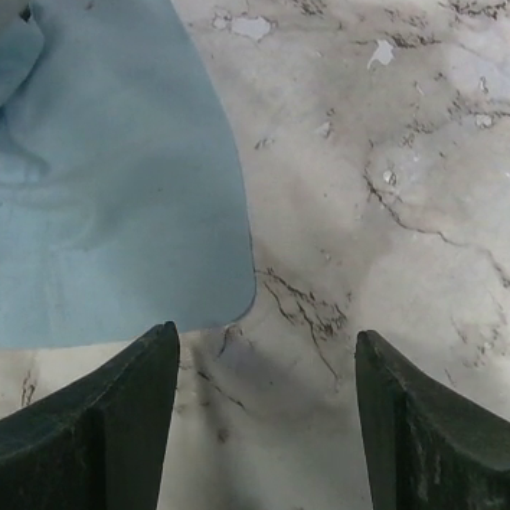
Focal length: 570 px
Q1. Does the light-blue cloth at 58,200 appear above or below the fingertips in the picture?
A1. above

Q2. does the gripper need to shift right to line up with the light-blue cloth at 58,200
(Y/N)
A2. N

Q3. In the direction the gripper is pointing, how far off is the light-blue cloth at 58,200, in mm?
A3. 52mm

